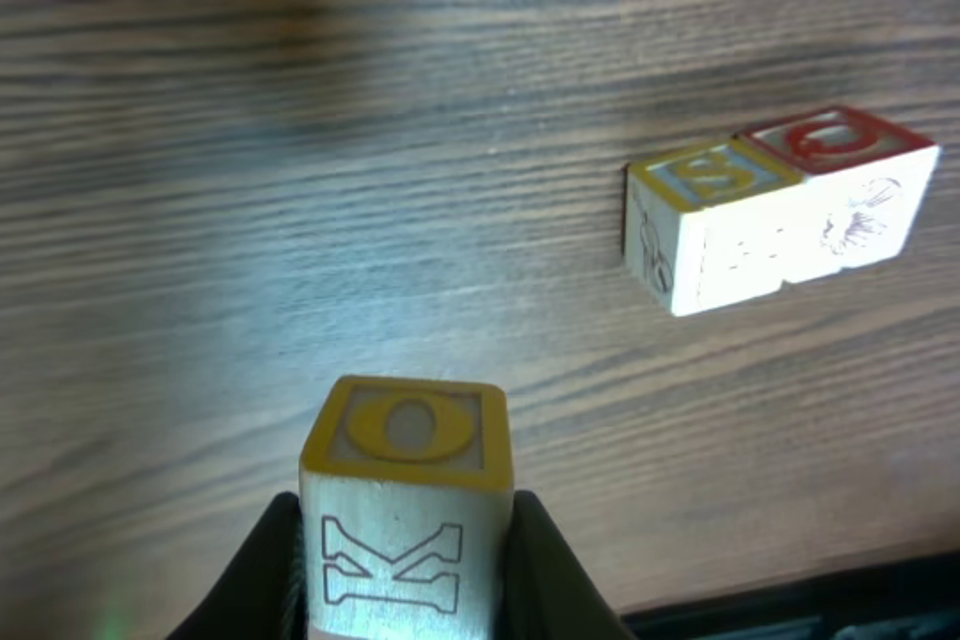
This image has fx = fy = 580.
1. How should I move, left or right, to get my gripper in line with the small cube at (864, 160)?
That's right.
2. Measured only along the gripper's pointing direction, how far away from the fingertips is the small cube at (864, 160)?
About 62 millimetres.
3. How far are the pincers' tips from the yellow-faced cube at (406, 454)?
Something like 19 millimetres.
